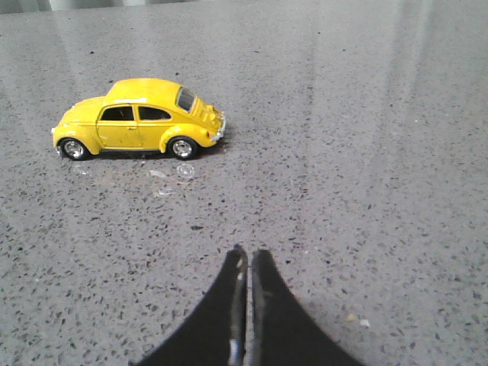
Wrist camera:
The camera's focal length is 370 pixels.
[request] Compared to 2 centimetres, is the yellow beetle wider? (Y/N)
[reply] Y
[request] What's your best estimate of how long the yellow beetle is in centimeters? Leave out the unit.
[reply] 10.5
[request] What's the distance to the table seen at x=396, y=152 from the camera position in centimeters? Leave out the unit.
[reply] 23.5
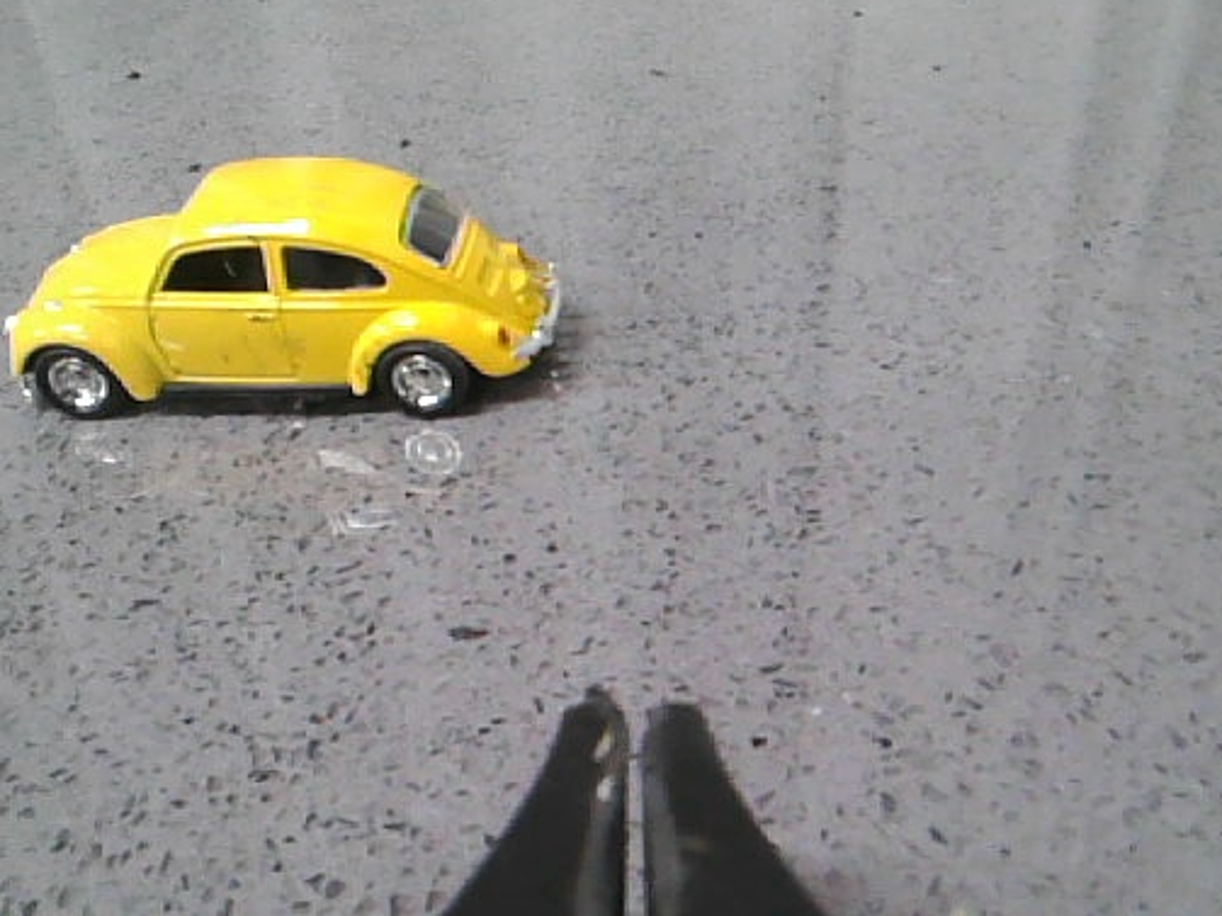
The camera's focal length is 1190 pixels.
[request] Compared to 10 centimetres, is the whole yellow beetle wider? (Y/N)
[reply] N
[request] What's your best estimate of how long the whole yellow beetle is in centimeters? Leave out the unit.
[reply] 10.6
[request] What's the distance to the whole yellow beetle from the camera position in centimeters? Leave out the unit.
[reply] 22.8
